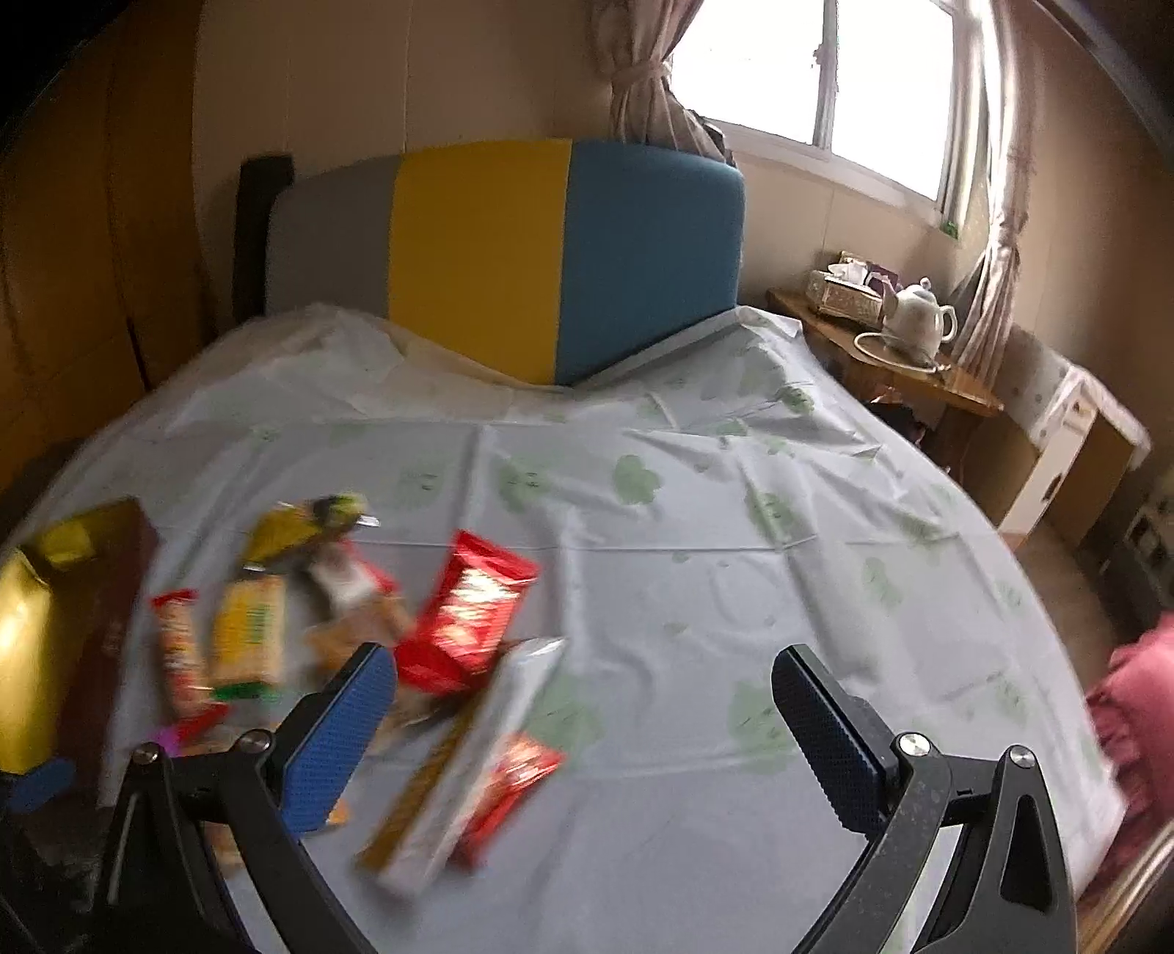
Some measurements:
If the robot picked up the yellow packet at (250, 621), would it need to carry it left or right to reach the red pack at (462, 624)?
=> right
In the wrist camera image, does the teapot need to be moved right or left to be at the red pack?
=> left
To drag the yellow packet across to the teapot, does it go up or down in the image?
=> up
